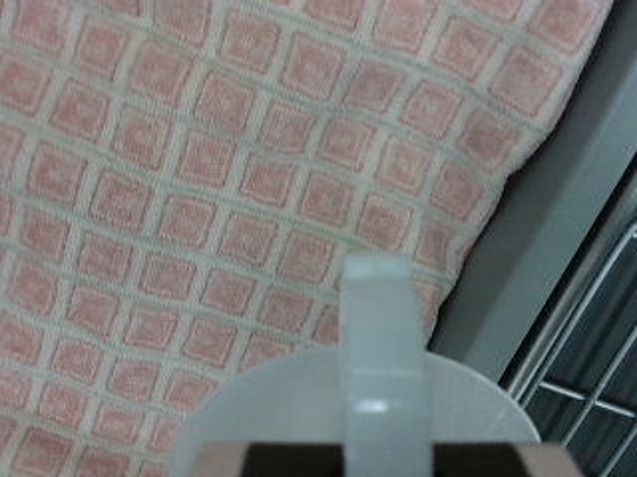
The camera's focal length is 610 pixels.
please estimate depth for the point at (42, 263)
217 mm.
I'd like the distance from the camera to the cloth located at (239, 179).
212 mm.
What's the camera's distance to the point at (448, 146)?
211 mm.
